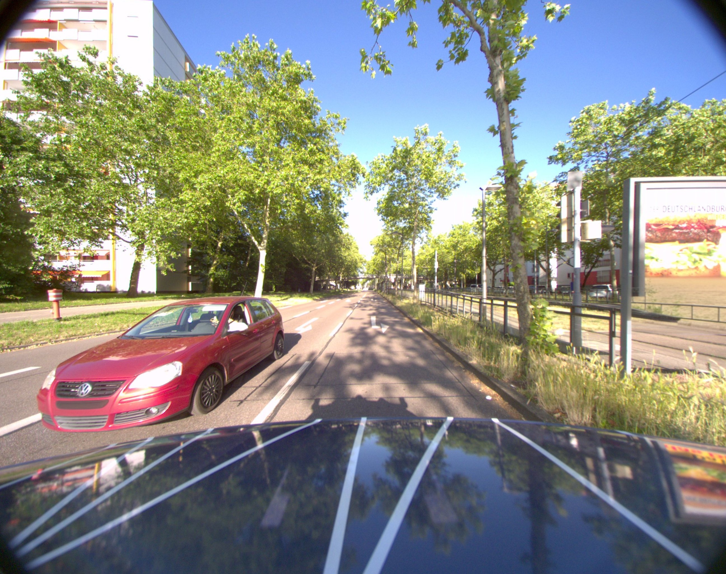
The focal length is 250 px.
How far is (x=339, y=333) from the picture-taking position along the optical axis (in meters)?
9.33

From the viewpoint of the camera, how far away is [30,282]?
14.9 meters

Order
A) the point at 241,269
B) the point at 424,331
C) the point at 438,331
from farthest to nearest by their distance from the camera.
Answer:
the point at 241,269, the point at 424,331, the point at 438,331

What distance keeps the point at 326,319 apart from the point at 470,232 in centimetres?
3606

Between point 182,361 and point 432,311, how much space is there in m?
11.4

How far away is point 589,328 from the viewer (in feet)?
12.5

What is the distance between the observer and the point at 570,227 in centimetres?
564

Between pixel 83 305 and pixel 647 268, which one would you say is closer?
pixel 647 268

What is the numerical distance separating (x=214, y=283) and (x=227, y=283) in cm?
177

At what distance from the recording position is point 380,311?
55.8 feet

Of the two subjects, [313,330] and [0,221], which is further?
[0,221]

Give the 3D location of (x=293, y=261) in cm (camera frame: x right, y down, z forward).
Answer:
(-1464, -590, 5252)

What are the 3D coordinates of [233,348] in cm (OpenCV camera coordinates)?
(-203, 90, 394)

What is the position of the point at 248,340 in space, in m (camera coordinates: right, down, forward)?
(-1.99, 0.87, 4.37)

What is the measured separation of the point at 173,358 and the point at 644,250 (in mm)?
5986

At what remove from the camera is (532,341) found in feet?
13.3

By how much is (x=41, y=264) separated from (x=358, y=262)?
50373mm

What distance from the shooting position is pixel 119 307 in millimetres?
15468

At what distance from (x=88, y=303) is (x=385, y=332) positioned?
19459 millimetres

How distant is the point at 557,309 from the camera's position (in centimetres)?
1547

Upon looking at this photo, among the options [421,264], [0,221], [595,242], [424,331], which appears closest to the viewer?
[595,242]

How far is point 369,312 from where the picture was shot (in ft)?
54.2

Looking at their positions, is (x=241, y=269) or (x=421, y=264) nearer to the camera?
(x=241, y=269)
